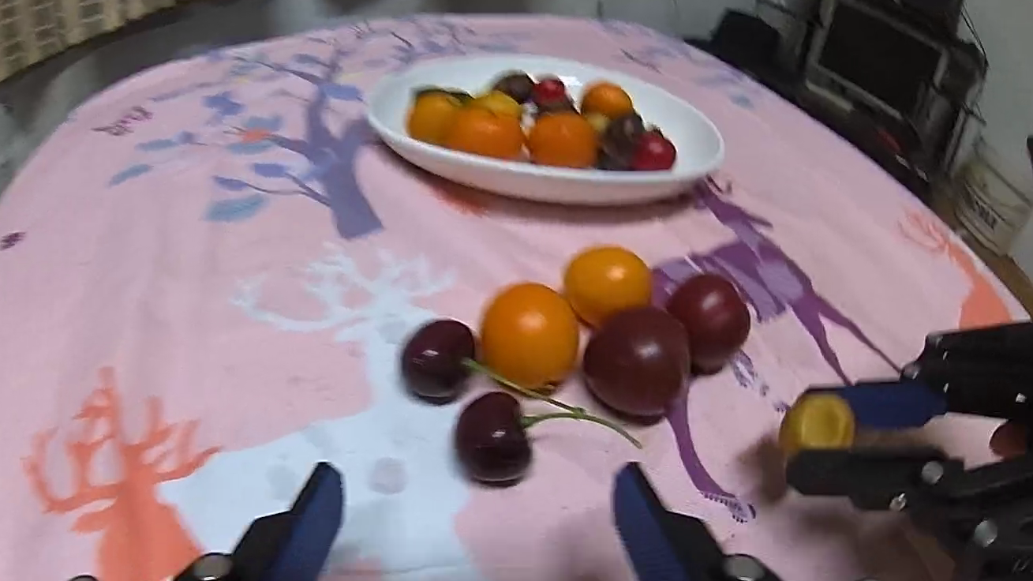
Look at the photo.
A straight line from the dark wrinkled fruit at (436, 352) to the stem at (581, 416) would be 0.057 meters long.
Taking depth into account, the pink cloth at (181, 312) and the white plate at (699, 145) are 0.346 meters apart.
To grasp the dark wrinkled fruit at (436, 352), the gripper must open about 0.023 meters.
The distance from the camera to the dark wrinkled fruit at (436, 352) is 0.169 meters.
